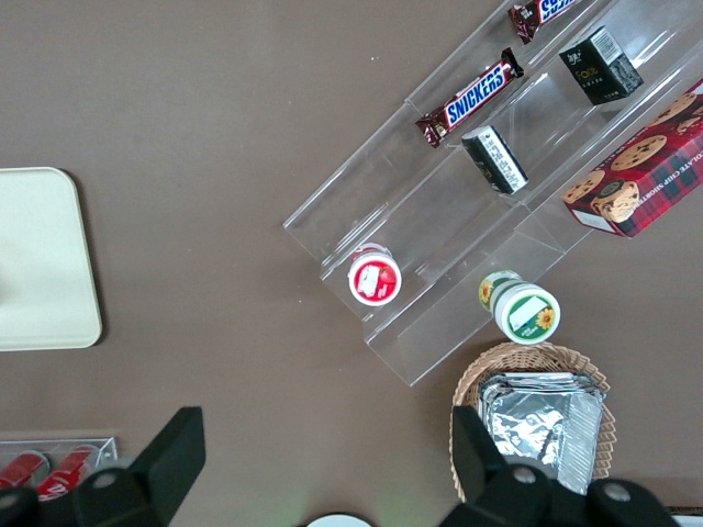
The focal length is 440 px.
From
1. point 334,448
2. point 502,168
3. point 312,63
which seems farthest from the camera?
point 334,448

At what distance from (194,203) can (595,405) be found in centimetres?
59.0

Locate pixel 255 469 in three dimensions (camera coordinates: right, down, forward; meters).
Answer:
(-0.161, 0.328, 0.687)

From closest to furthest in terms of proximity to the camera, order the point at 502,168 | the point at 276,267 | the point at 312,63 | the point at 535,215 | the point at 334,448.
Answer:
1. the point at 502,168
2. the point at 535,215
3. the point at 312,63
4. the point at 276,267
5. the point at 334,448

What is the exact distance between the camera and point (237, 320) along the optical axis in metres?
0.628

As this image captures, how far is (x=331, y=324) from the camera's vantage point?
0.630 m

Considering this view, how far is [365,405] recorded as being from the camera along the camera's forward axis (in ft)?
2.169

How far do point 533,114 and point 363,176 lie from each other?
23.3 centimetres

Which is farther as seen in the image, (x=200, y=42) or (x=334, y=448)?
(x=334, y=448)

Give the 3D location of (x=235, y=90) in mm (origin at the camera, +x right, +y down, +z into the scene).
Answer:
(-155, -215, 553)

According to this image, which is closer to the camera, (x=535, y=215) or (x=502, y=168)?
(x=502, y=168)

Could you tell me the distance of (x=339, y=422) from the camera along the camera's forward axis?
0.668 m

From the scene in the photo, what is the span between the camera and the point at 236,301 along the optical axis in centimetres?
62.1

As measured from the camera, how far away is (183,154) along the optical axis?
0.572 metres

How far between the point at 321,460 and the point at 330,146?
0.477 m

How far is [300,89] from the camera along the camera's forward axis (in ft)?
1.818

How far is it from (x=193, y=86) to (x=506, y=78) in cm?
37.6

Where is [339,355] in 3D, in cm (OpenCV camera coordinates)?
(-2.7, 14.0, 64.0)

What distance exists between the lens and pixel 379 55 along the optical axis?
1.794 feet

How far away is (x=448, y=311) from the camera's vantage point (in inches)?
20.54

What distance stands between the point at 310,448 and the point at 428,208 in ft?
1.349

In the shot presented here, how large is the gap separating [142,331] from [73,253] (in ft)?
0.459

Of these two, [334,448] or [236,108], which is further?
[334,448]
